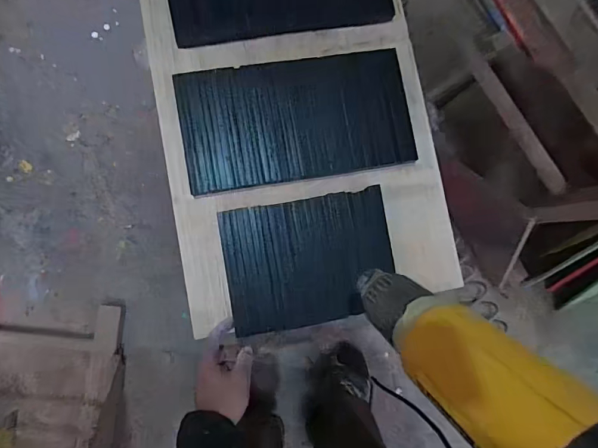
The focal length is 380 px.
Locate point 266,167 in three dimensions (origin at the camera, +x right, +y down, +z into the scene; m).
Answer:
(-0.047, -0.081, 0.547)

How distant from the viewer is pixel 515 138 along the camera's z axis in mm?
784

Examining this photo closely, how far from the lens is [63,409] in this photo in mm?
958

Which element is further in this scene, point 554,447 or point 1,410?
point 1,410

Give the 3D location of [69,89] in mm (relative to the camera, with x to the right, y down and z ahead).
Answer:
(-637, -373, 1025)

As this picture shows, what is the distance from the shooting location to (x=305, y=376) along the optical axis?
3.397ft

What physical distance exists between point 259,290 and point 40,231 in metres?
0.798

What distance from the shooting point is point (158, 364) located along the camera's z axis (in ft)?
3.340

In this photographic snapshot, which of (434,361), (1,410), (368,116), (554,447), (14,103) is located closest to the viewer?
(554,447)

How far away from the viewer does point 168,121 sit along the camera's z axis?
0.548 m

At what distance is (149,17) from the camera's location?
0.559 metres

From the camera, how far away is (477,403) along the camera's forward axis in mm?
224

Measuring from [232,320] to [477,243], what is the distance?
0.817 meters

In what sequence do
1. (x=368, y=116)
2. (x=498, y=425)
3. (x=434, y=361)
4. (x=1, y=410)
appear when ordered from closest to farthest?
1. (x=498, y=425)
2. (x=434, y=361)
3. (x=368, y=116)
4. (x=1, y=410)

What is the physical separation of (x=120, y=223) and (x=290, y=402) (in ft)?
2.184

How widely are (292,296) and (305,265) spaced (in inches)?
1.89

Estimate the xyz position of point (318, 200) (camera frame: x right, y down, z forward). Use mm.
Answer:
(27, -34, 556)

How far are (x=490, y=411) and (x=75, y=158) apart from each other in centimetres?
111.4

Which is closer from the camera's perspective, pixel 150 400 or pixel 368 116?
pixel 368 116

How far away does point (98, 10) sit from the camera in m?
1.040

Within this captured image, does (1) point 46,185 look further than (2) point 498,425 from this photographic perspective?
Yes

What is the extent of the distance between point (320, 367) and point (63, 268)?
74.7cm

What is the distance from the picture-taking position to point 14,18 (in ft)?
3.348
